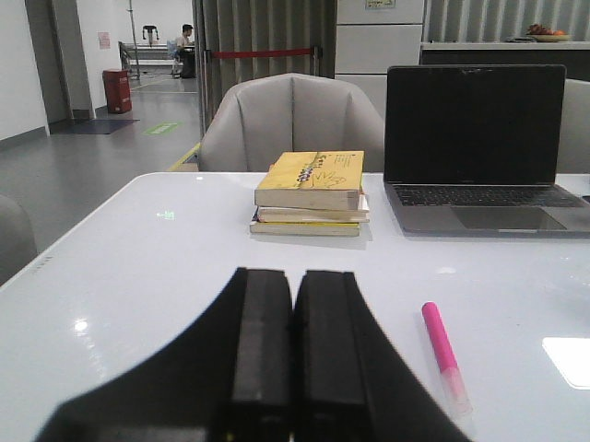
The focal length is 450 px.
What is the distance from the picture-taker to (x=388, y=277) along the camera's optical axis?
52.2 cm

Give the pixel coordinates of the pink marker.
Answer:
[442,354]

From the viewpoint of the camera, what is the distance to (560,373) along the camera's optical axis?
1.225ft

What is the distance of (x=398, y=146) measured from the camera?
807 millimetres

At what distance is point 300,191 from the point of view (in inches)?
24.38

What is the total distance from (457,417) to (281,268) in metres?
0.262

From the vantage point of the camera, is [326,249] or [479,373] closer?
[479,373]

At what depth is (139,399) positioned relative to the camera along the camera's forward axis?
0.065 meters

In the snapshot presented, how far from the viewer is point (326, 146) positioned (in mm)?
1170

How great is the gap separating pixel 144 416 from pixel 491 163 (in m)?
0.835

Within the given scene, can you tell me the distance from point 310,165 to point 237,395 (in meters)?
0.670

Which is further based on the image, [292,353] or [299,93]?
[299,93]

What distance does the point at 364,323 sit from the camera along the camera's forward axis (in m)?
0.092

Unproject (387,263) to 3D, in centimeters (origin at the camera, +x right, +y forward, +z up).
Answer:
(11.2, 55.2, -7.7)

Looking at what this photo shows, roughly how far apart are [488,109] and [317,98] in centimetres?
48.3

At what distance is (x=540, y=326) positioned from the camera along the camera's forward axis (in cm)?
43.4

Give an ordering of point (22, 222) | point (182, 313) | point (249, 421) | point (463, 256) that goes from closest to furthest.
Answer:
point (249, 421) < point (182, 313) < point (463, 256) < point (22, 222)

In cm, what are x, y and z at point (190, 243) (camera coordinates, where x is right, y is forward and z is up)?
(-14.2, 60.8, -5.8)
